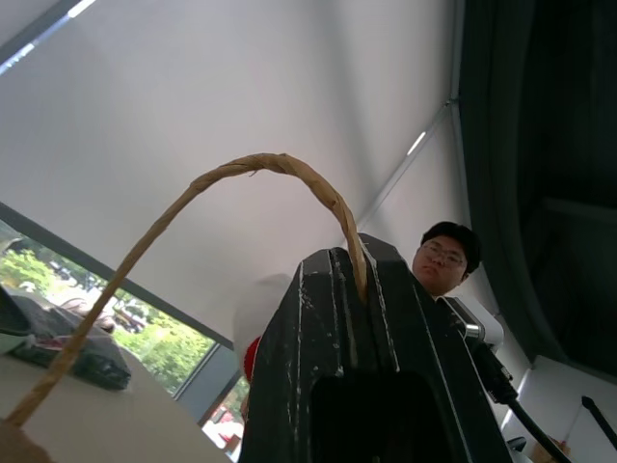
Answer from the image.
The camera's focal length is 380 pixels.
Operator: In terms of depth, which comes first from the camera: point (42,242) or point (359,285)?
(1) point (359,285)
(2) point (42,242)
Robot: 1
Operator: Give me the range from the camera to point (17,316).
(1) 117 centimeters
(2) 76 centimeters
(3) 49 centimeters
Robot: 3
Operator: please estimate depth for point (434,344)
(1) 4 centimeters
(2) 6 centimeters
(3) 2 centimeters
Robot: 2
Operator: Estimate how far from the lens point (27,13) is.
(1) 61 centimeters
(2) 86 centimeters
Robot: 1
